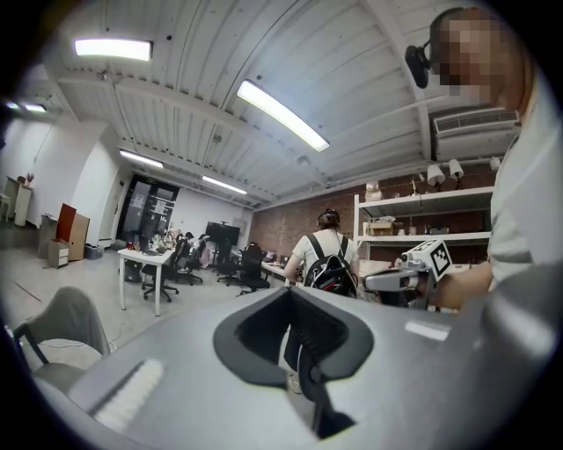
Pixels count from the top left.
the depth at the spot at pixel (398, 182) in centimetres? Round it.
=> 180 centimeters
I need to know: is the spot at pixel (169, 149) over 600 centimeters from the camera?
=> no
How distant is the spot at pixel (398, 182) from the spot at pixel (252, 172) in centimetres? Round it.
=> 314 centimeters
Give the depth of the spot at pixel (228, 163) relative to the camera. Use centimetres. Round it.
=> 295 centimeters
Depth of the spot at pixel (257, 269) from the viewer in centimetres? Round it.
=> 289 centimeters
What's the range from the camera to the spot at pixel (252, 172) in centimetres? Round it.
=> 324 centimeters
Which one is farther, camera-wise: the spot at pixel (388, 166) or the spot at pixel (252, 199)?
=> the spot at pixel (252, 199)
